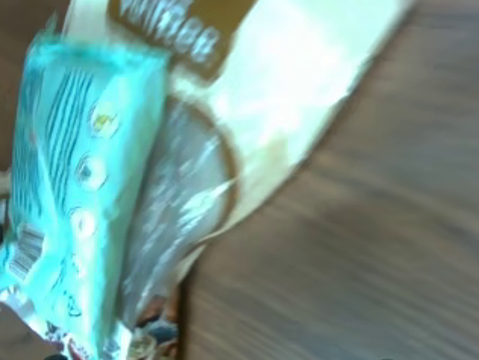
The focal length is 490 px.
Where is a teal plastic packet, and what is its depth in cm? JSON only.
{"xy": [93, 85], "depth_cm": 17.7}
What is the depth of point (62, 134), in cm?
18.6
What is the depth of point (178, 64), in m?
0.193
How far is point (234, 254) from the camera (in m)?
0.227
